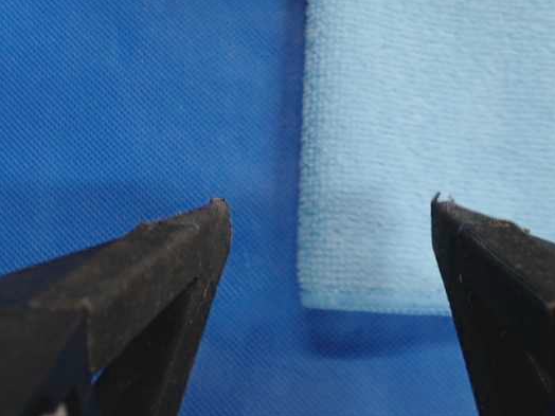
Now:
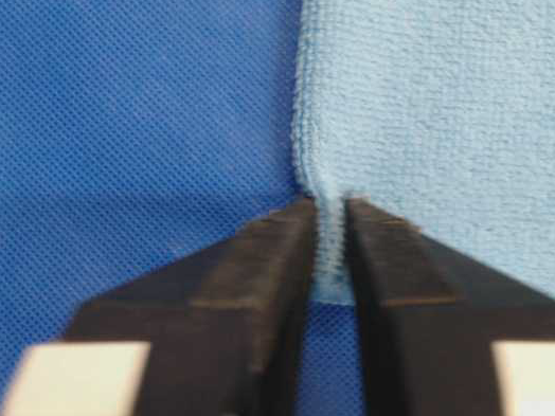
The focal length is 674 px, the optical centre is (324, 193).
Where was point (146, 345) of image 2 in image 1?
moved
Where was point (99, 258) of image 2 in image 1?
hidden
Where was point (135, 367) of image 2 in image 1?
moved
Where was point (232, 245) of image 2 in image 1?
on the gripper
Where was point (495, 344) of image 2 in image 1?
moved
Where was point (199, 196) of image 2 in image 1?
hidden
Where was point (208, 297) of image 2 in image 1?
on the gripper
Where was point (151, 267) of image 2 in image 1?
on the gripper
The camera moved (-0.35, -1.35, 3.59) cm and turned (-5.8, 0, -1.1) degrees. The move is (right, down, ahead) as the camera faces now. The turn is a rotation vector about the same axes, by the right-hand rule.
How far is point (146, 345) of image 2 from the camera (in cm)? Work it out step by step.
Same point in image 1: it moved, so can't triangulate
Estimated depth ≈ 9.0 cm
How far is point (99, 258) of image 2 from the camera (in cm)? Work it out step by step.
Same point in image 1: hidden, so can't triangulate
Estimated depth ≈ 15.6 cm
